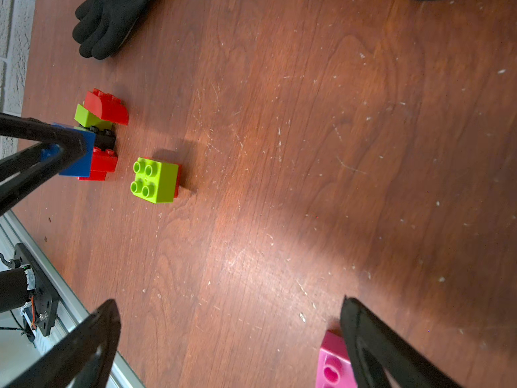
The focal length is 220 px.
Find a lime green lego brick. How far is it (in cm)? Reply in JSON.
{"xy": [153, 185], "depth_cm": 18.4}
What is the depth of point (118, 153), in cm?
27.5
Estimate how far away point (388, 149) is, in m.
0.129
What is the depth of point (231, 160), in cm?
18.6
